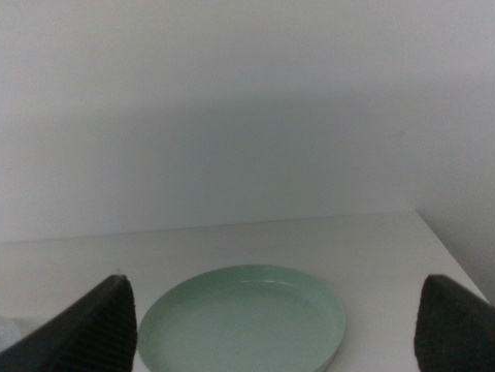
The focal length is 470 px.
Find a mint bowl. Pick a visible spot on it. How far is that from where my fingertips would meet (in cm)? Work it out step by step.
Where the fingertips would meet: at (277, 309), depth ≈ 11.9 cm
Mint bowl: at (242, 319), depth ≈ 45.5 cm
Forward = object depth − fingertip depth = 45.5 − 11.9 = 33.6 cm
Right of the fingertips ≈ -1.5 cm
Down from the fingertips ≈ 9.9 cm
Distance = √(forward² + right² + down²) = √(33.6² + (-1.5)² + 9.9²) = 35.1 cm
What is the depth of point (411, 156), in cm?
64.1
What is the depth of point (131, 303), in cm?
11.4
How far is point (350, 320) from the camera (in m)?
0.445
